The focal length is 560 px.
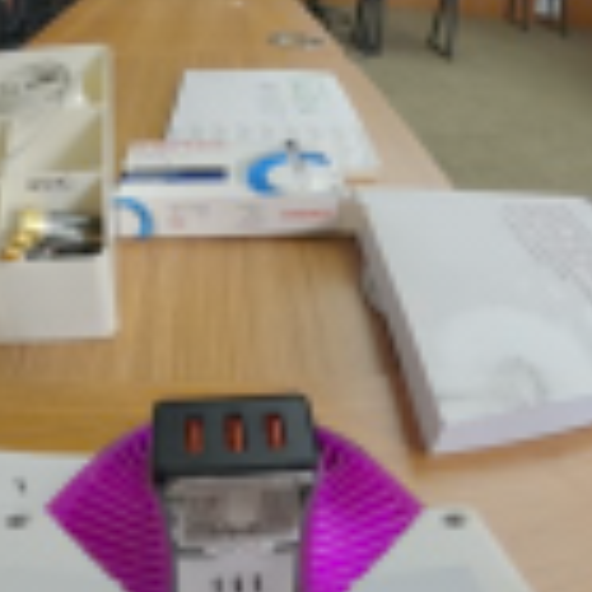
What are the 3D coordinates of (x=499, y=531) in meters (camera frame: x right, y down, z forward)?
(0.088, 0.103, 0.212)

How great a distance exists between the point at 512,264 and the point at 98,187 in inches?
9.63

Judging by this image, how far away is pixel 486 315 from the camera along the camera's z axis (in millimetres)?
282

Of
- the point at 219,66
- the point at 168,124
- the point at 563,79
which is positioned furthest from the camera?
the point at 563,79

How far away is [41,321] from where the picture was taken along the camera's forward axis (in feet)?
0.88

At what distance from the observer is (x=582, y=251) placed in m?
0.34

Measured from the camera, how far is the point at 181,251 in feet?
1.16

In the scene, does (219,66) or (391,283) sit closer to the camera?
(391,283)

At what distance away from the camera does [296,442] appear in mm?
126

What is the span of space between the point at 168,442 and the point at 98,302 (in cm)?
16.4

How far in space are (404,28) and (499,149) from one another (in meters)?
2.41

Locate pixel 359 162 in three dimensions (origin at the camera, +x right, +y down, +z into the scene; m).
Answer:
(0.054, -0.109, 0.450)

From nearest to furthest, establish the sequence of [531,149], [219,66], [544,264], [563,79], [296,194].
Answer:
[544,264], [296,194], [219,66], [531,149], [563,79]

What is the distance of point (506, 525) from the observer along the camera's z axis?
214mm

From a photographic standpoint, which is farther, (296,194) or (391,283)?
(296,194)

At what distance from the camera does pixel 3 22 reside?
1435 millimetres

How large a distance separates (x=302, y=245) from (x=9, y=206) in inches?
7.40

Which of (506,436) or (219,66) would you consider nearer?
(506,436)

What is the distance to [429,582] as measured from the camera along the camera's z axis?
0.275 ft

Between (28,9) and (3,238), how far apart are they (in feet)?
6.38

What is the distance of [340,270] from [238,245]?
70 mm

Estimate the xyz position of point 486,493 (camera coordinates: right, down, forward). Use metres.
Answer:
(0.086, 0.090, 0.228)

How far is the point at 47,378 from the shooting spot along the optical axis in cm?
25.8
